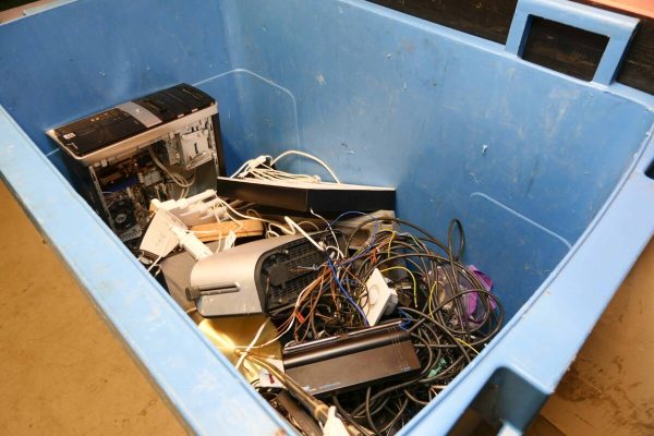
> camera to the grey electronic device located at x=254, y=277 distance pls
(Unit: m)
~1.306 meters.
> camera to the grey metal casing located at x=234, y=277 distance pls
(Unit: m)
~1.312 meters.
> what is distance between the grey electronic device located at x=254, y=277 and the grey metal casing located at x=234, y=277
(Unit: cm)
~4.2 centimeters.
